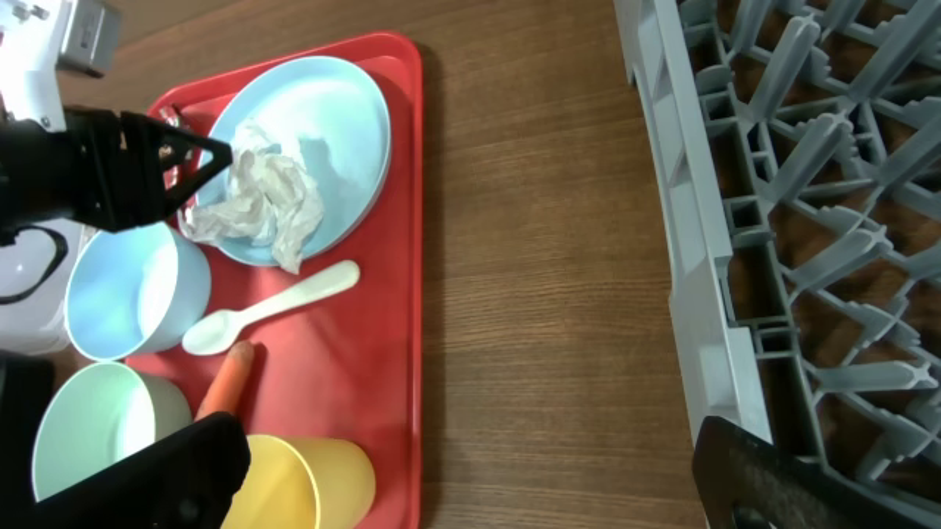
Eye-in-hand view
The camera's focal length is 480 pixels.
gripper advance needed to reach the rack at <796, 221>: 7 inches.
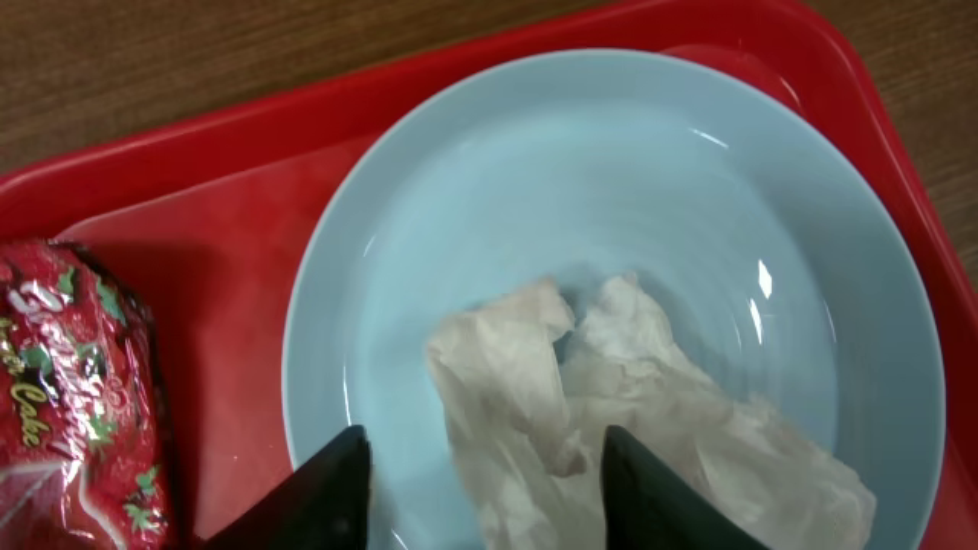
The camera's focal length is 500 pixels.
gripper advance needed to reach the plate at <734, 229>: 3 inches.
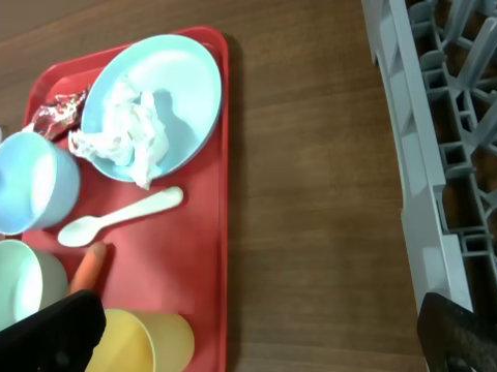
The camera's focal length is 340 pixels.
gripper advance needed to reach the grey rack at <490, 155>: 8 inches.
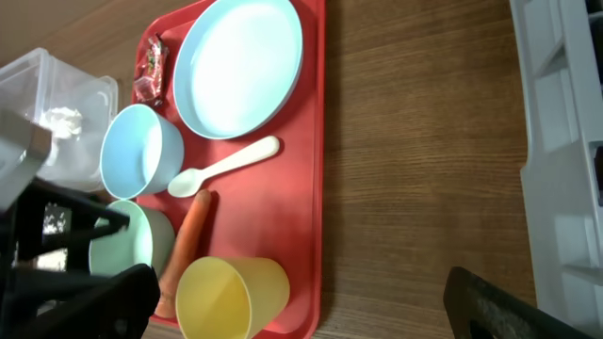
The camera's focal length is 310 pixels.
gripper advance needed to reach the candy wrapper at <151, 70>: 15 inches.
